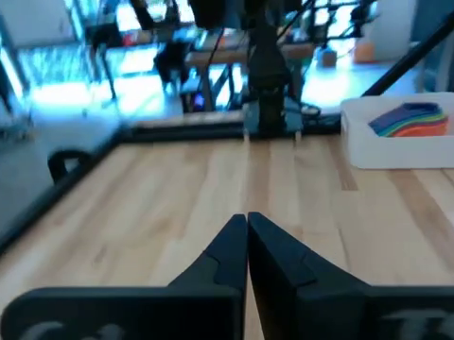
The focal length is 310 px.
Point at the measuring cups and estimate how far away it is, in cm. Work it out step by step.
Pixel: (408, 121)
Edge pixels: (371, 121), (447, 119)
Span in the image = √((447 − 371)² + (121 − 119)²) = 76 px
Real span ≈ 12.5 cm
Depth = focal length × real span / span in the image = 310 × 12.5 / 76 = 51.0 cm
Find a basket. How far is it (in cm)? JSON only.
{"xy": [403, 152], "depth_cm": 49.0}
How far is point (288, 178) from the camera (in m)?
0.531
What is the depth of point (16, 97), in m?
4.330
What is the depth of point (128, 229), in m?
0.452
